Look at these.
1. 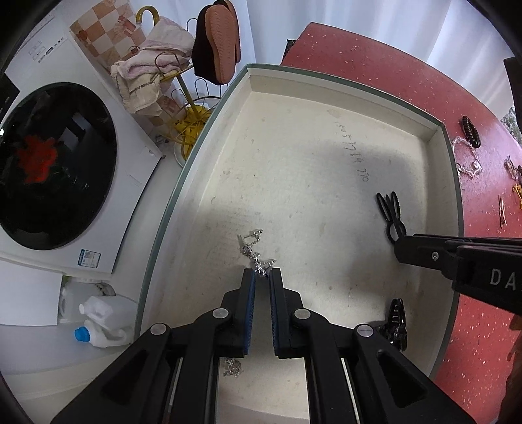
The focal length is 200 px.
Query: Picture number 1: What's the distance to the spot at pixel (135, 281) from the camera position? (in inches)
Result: 27in.
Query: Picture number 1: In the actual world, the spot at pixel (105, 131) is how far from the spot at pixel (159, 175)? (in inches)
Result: 15in.
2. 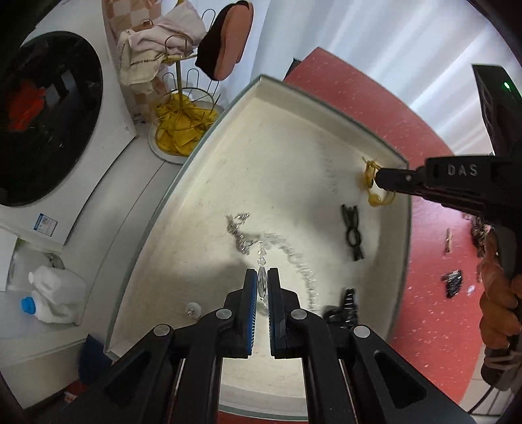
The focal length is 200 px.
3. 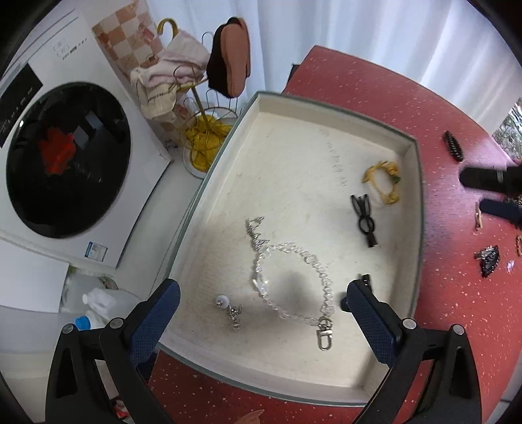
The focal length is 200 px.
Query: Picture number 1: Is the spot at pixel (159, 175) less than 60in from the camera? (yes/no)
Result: Yes.
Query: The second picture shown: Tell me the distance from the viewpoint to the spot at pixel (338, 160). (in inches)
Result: 8in.
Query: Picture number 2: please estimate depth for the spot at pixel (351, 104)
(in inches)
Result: 10in.
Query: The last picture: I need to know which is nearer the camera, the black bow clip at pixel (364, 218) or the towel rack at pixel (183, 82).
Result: The black bow clip.
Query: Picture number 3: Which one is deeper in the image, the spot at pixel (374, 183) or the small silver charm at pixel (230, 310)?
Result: The spot at pixel (374, 183).
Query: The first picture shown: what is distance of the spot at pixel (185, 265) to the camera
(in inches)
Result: 5in.
